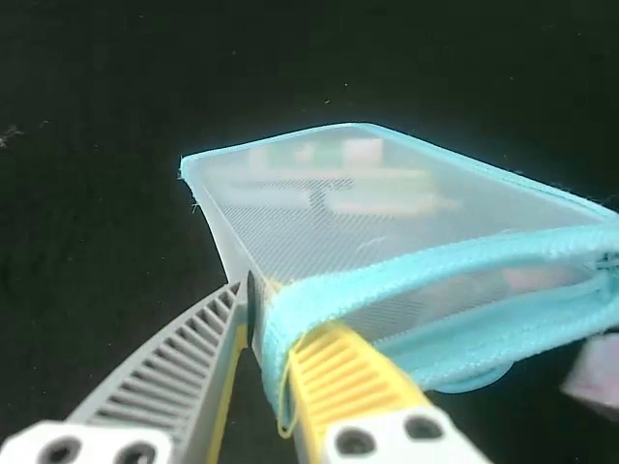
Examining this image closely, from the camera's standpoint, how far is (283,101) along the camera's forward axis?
343 millimetres

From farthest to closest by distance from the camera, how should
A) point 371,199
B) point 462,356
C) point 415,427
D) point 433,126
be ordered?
point 433,126 > point 371,199 > point 462,356 > point 415,427

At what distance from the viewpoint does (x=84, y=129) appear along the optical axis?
1.105ft

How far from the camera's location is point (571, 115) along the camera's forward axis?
0.33 meters

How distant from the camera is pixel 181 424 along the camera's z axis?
79 millimetres

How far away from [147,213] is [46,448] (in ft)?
0.82

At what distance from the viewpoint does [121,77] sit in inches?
14.02

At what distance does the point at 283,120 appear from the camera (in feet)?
1.10

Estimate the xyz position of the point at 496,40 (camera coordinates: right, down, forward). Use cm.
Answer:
(16.3, -15.4, 36.4)

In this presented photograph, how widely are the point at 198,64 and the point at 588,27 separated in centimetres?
32.7

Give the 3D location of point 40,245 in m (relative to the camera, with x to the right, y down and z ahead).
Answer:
(-0.175, 0.012, 0.299)

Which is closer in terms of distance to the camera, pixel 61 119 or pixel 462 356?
pixel 462 356

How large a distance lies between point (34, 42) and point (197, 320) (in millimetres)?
376

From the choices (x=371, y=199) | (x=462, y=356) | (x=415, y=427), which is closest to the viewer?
(x=415, y=427)

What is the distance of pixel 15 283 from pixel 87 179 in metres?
0.08

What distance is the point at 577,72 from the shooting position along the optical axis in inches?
13.72

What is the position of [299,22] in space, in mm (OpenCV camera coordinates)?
(0, -174, 376)

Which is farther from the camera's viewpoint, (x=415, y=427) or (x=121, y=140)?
(x=121, y=140)

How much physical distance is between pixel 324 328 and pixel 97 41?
0.36 m

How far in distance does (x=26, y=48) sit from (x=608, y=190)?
0.47m

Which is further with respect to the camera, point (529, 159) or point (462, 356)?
point (529, 159)

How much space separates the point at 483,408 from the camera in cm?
26.7

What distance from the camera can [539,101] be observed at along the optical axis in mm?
337
